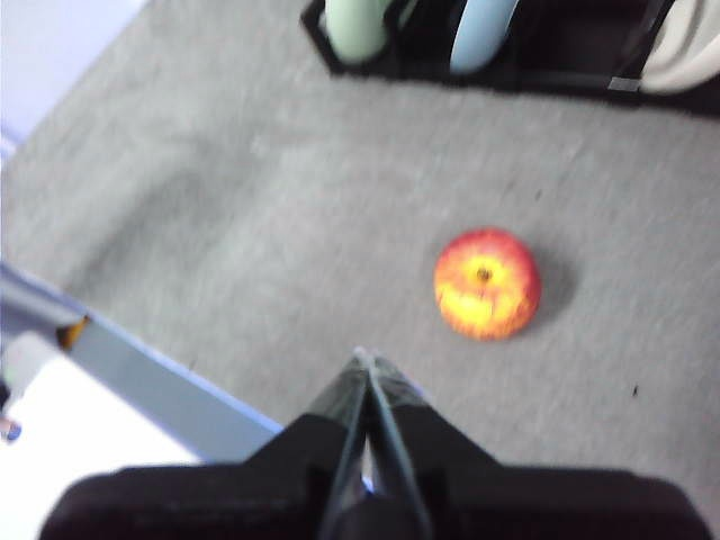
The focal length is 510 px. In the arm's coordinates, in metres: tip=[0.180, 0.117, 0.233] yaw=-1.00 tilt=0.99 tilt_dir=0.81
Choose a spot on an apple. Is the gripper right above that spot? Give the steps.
Apple: at (488, 286)
Spot straight below the gripper: (487, 501)
Error right in the picture ≈ 0.022 m
Error up in the picture ≈ 0.113 m
Picture right, in the arm's axes = (cos(yaw), sin(yaw)) = (cos(-1.00), sin(-1.00)) = (0.540, -0.841)
Picture up, in the arm's axes = (-sin(yaw), cos(yaw)) = (0.841, 0.540)
Move = error right · picture right + error up · picture up = 0.022 · (0.540, -0.841) + 0.113 · (0.841, 0.540) = (0.107, 0.043) m
Target = tip + move = (0.180, 0.117) + (0.107, 0.043) = (0.287, 0.160) m
Length of the move = √(0.107² + 0.043²) = 0.115 m
Lined up (within 0.02 m)? 0.115 ≥ 0.02, so no
